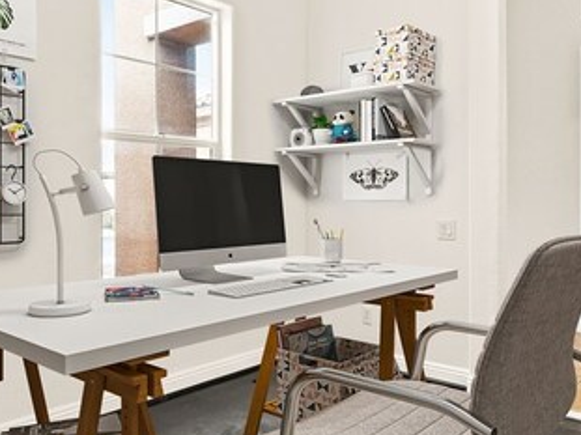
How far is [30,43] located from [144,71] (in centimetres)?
69

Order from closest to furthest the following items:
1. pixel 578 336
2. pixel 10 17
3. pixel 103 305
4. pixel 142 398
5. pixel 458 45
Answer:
pixel 142 398 → pixel 103 305 → pixel 10 17 → pixel 458 45 → pixel 578 336

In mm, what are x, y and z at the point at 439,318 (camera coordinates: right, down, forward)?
(841, 561, 3272)

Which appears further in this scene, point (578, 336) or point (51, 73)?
point (578, 336)

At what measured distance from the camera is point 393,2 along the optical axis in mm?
3432

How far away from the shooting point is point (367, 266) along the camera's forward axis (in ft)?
7.86

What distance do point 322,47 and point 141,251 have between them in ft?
5.62

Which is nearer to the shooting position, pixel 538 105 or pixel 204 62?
pixel 204 62

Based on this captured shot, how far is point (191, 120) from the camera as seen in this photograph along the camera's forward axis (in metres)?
3.39

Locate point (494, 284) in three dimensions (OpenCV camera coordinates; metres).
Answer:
(1.02, 0.33, 2.90)

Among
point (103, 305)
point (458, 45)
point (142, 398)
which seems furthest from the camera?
point (458, 45)

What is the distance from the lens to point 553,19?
14.8 feet

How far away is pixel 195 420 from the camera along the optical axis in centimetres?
278

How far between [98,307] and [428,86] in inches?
84.6

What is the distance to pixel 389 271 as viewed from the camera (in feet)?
7.25

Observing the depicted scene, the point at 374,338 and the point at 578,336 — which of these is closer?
the point at 374,338

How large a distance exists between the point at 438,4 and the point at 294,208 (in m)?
1.50

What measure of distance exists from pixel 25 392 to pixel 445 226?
2.16 meters

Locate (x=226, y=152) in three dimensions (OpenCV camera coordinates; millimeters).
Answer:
(-348, -373, 3409)

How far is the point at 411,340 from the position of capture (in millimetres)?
2138

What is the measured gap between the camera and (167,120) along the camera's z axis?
10.8 ft

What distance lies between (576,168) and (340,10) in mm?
2245

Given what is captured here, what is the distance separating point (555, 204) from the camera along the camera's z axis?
451 centimetres
